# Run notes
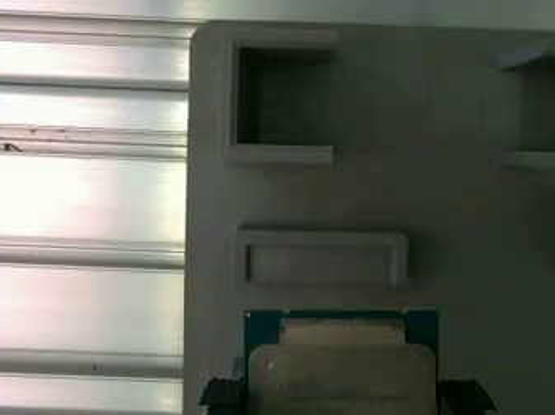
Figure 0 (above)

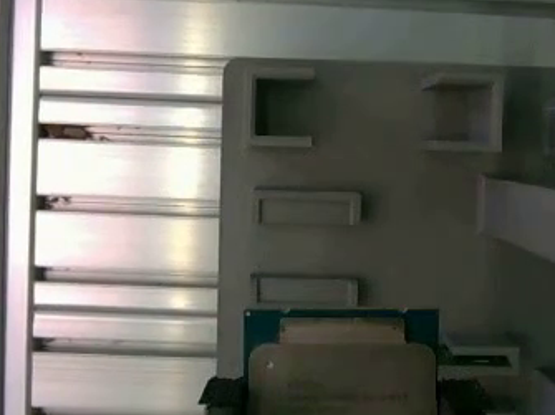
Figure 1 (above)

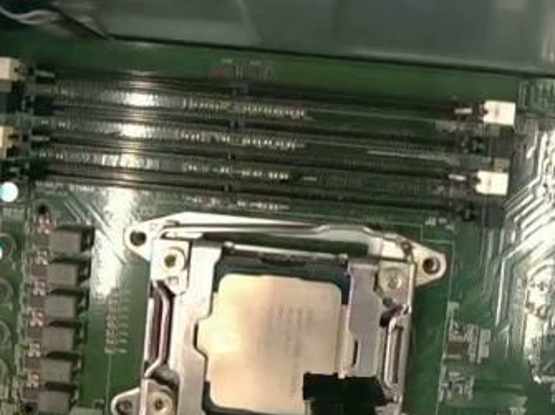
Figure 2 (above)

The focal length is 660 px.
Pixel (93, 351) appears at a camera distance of 222 millimeters.
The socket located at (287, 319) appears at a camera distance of 210 millimeters.
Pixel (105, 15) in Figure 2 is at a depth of 186 millimeters.
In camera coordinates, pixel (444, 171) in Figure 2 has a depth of 207 millimeters.
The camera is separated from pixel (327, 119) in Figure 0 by 224 millimeters.
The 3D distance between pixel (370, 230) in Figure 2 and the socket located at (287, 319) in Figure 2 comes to 39 millimeters.
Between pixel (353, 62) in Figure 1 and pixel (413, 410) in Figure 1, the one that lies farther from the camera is pixel (353, 62) in Figure 1.
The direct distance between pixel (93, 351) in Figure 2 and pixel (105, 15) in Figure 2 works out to 109 millimeters.
